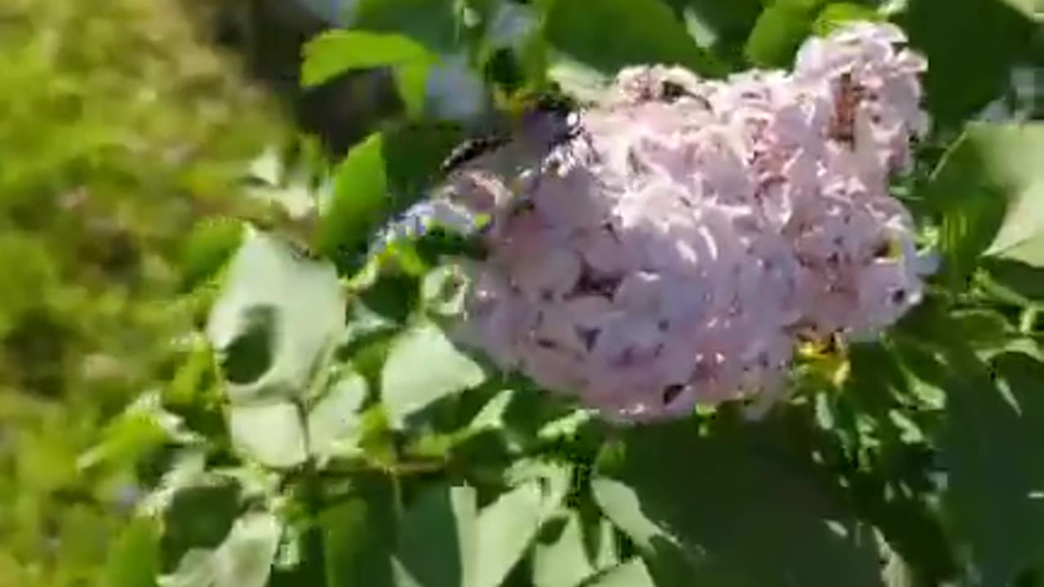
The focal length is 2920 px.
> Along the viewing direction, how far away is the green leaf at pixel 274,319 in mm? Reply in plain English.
1020 millimetres or so.
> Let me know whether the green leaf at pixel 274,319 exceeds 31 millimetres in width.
Yes
